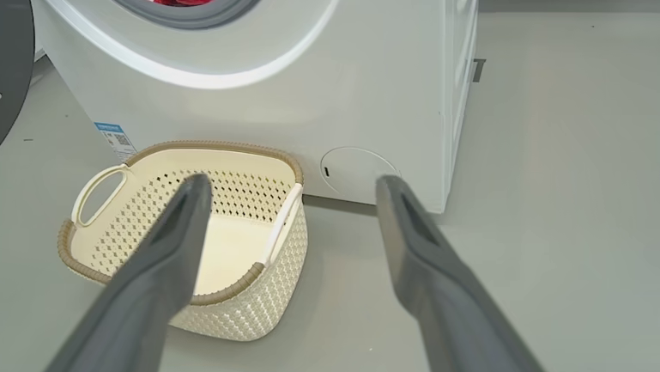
**Question:** How far is pixel (295, 40) from where the picture was taken (mm)?
**Answer:** Roughly 434 millimeters

**Question:** Compute the depth of pixel (102, 92) in camera coordinates. (Unit: mm)
**Answer:** Roughly 557 millimeters

**Question:** In terms of distance to the camera, which is greater: pixel (527, 81) or pixel (142, 96)?
**Answer:** Pixel (527, 81)

**Question:** pixel (567, 34) further than 300 millimeters from cam
**Answer:** Yes

**Question:** what is distance between pixel (142, 96) and pixel (197, 155)
(Unit: mm)
**Answer:** Roughly 112 millimeters

